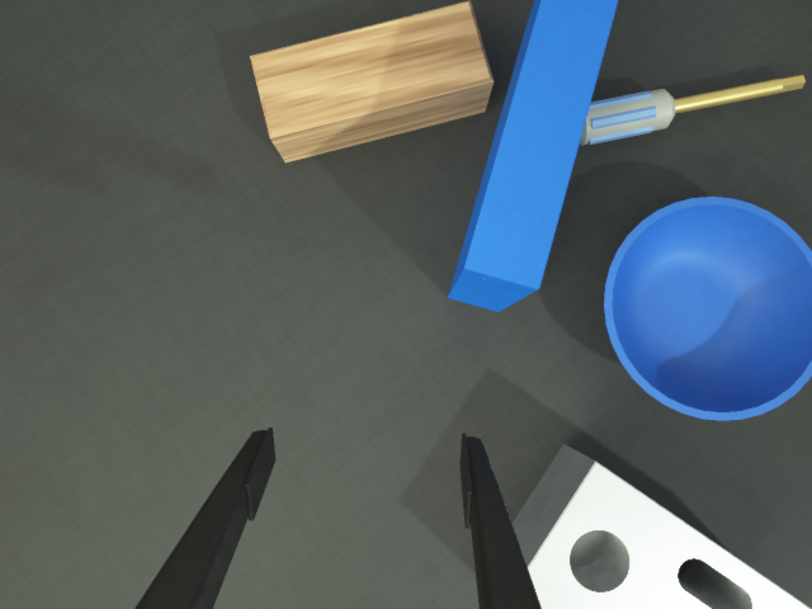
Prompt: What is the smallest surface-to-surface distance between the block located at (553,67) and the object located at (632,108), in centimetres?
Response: 0.5 centimetres.

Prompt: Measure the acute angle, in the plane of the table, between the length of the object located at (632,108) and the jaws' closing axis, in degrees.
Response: 13 deg.

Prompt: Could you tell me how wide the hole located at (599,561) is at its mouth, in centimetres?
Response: 2.0 centimetres.

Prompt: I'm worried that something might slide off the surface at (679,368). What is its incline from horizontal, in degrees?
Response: 30 deg.

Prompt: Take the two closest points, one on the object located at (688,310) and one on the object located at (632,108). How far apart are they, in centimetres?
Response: 3.8 centimetres.

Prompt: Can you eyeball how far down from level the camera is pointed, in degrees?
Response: 84 deg.

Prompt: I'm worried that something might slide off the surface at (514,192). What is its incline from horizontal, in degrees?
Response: 0 deg.

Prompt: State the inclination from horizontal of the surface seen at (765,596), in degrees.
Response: 0 deg.

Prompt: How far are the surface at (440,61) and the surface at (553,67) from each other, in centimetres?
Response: 6.3 centimetres.

